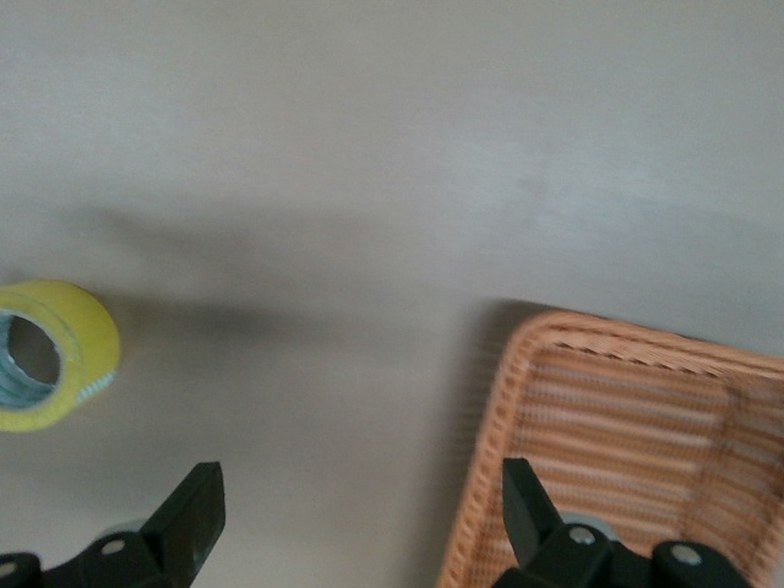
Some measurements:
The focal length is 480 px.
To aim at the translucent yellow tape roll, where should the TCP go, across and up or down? 21.2 cm to the left and 1.7 cm up should do it.
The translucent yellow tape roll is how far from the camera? Depth: 33.5 cm.
